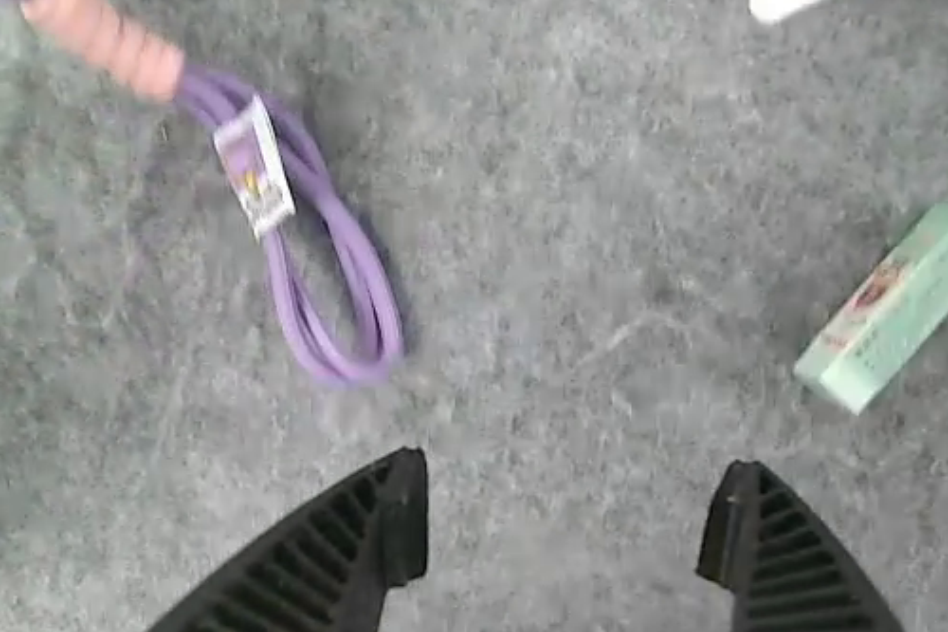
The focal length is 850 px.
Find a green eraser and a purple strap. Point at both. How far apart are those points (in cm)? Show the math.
Green eraser: at (901, 304), depth ≈ 22.5 cm
Purple strap: at (317, 274), depth ≈ 24.4 cm
Gap across the image ≈ 15.8 cm
Depth gap = 24.4 - 22.5 = 1.9 cm
Straight-line distance = sqrt(gap across the image^2 + depth gap^2) = sqrt(15.8^2 + 1.9^2) = 15.9 cm
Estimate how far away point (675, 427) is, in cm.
24.4
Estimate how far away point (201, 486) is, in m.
0.248
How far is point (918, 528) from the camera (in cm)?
24.5
